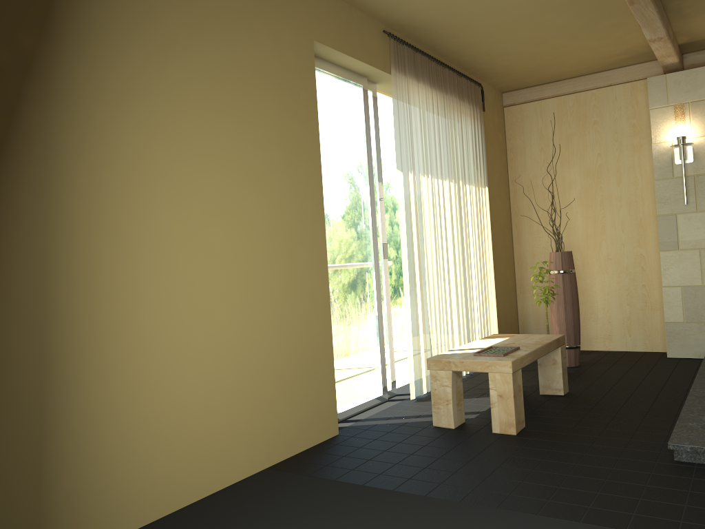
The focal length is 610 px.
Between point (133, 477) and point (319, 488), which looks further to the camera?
point (319, 488)

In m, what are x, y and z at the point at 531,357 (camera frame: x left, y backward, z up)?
(-1.06, -3.61, -0.60)

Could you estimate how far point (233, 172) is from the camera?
9.73 ft

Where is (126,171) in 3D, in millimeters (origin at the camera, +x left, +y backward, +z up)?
(911, -2458, 335)

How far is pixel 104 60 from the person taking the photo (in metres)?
2.41

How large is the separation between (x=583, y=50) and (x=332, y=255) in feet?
9.80

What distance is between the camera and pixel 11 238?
6.76 ft

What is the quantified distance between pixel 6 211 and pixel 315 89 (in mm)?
1979

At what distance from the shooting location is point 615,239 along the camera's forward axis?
5766 mm

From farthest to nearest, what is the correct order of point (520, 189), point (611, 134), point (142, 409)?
point (520, 189), point (611, 134), point (142, 409)

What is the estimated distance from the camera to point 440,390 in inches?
140

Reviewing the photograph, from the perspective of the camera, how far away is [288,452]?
10.4ft

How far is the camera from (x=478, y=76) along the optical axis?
5.72 meters

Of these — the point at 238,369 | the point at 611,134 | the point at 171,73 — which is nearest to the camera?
the point at 171,73

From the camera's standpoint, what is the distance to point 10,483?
2010mm

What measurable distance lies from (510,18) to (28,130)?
3.41 meters

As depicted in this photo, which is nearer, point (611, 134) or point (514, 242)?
point (611, 134)

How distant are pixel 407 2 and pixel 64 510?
3.42m

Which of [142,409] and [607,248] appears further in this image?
[607,248]

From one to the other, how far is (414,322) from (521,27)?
2.33 m

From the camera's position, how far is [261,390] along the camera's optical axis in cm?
304

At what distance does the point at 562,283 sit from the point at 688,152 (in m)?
1.52

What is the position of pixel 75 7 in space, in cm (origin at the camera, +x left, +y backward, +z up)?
(105, -231, 94)
